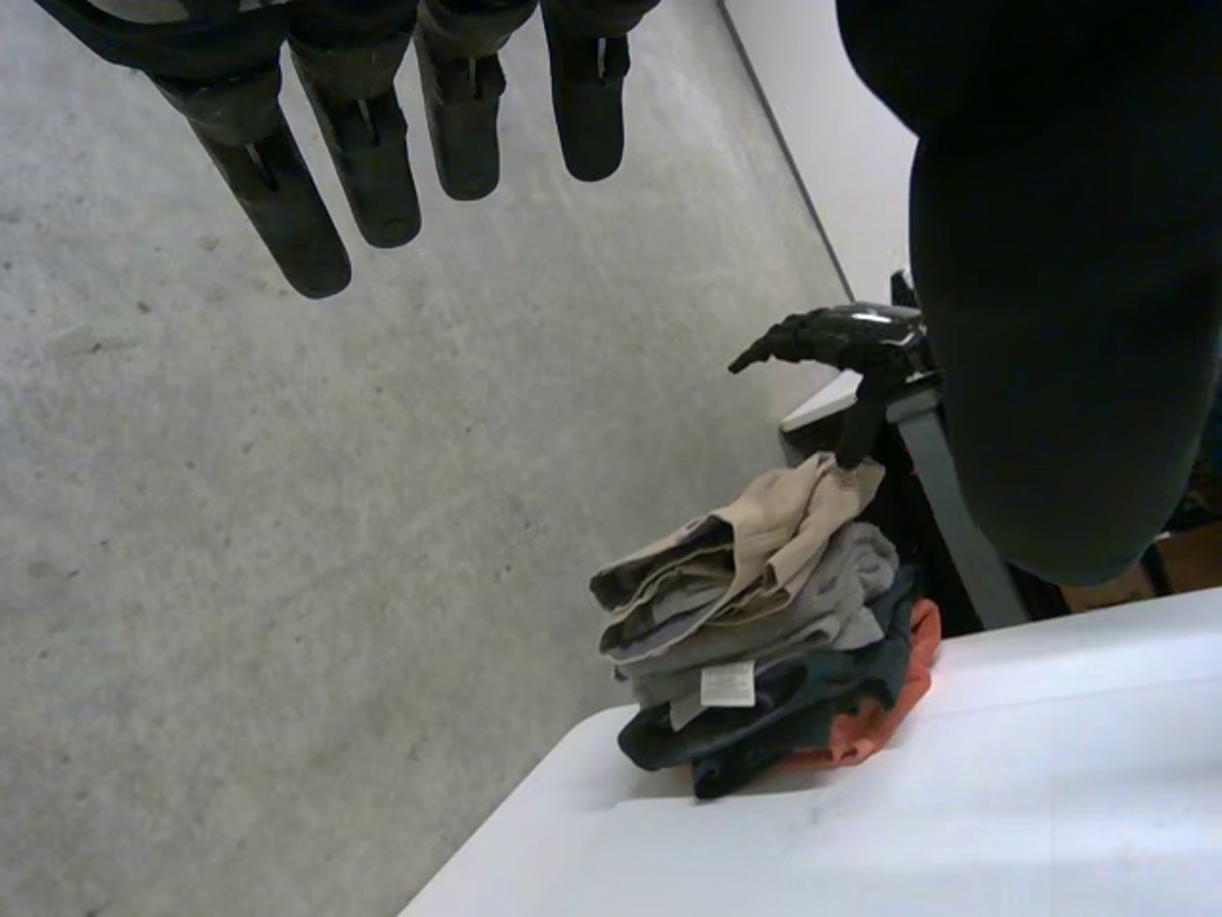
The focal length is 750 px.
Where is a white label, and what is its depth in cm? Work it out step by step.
Pixel: (728, 686)
Edges: (701, 683), (753, 683)
Apparent size = 753 - 701 = 52 px
Physical size ≈ 4.2 cm
Depth = focal length × physical size / apparent size = 750 × 4.2 / 52 = 60.6 cm
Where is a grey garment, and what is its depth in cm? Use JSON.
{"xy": [829, 616], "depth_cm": 54.2}
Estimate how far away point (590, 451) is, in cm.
114.3
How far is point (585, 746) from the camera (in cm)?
84.3
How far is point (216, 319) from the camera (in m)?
0.73
